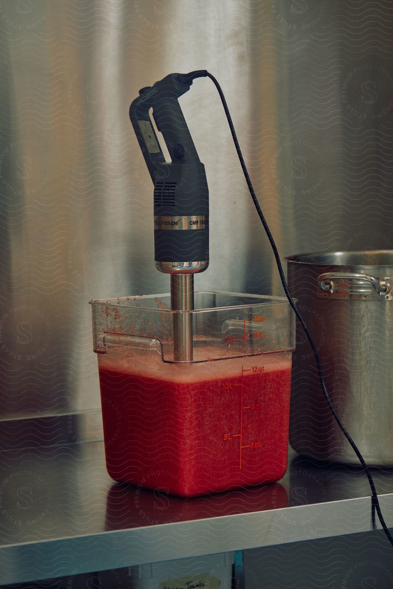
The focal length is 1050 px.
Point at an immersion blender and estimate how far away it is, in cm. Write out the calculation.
Position in the image: (174, 200)
Edge pixels: (162, 79), (191, 360)
Apparent span = √((191 - 162)² + (360 - 79)²) = 282 px
True span ≈ 48.5 cm
Distance = focal length · true span / apparent span = 1050 · 48.5 / 282 = 180.6 cm
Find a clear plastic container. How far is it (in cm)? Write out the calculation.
Position in the image: (196, 394)
Edge pixels: (148, 295), (242, 486)
Apparent span = √((242 - 148)² + (486 - 295)²) = 213 px
True span ≈ 37.1 cm
Distance = focal length · true span / apparent span = 1050 · 37.1 / 213 = 182.9 cm
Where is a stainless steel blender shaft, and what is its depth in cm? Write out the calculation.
Position in the image: (182, 318)
Edge pixels: (181, 275), (183, 361)
Apparent span = √((183 - 181)² + (361 - 275)²) = 86 px
True span ≈ 14.6 cm
Distance = focal length · true span / apparent span = 1050 · 14.6 / 86 = 178.3 cm
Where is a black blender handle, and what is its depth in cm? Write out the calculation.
Position in the image: (164, 124)
Edge pixels: (161, 79), (165, 175)
Apparent span = √((165 - 161)² + (175 - 79)²) = 96 px
True span ≈ 16.8 cm
Distance = focal length · true span / apparent span = 1050 · 16.8 / 96 = 183.8 cm
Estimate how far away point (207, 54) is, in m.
2.24
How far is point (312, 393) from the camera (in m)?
2.00
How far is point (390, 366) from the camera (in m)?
1.93
